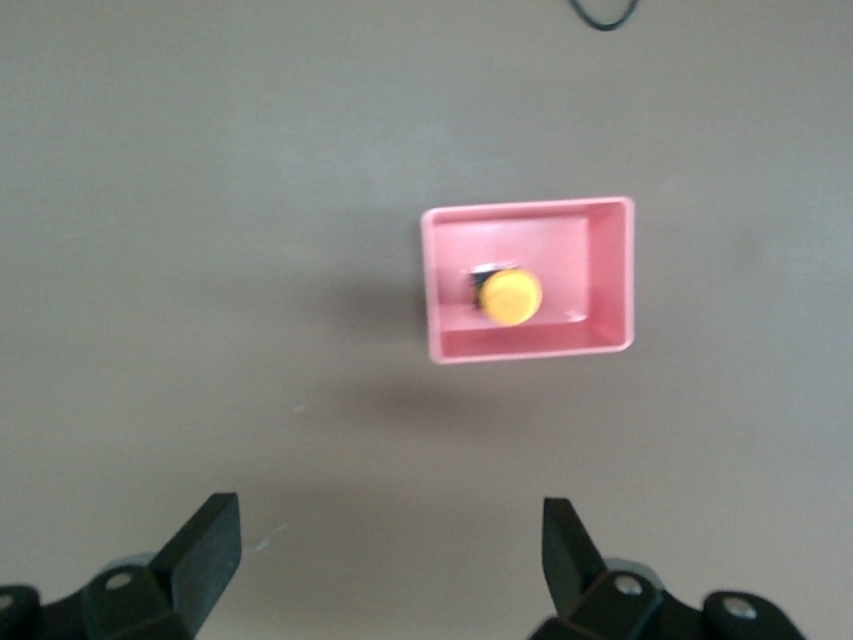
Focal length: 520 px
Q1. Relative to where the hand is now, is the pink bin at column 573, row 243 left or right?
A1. right

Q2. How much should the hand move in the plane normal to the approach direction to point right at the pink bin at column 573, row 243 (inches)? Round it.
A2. 5 right / 4 up

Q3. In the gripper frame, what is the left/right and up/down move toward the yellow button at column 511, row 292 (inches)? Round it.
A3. 3 right / 2 up

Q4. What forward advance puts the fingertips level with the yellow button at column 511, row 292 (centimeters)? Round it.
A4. 19

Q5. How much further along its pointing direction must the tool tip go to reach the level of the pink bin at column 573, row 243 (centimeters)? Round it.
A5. 27

